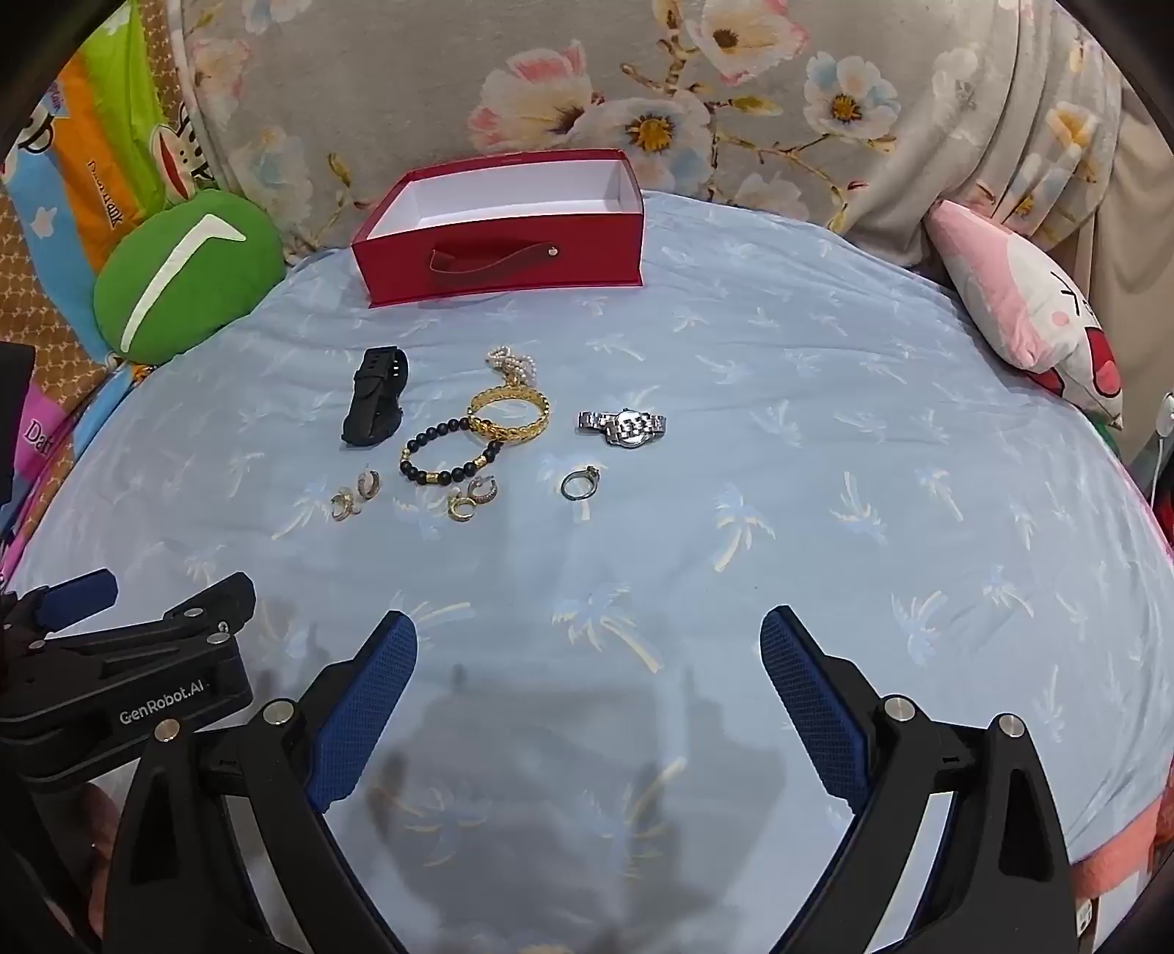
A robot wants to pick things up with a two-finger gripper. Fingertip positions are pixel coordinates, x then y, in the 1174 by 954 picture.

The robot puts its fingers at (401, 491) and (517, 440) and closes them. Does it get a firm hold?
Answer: No

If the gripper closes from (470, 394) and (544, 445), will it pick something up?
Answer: Yes

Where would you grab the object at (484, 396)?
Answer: [[453, 448], [511, 410]]

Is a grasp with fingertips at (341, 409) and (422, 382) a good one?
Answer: Yes

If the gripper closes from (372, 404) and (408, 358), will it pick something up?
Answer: No

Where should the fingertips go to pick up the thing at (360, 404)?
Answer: [[347, 400], [420, 405]]

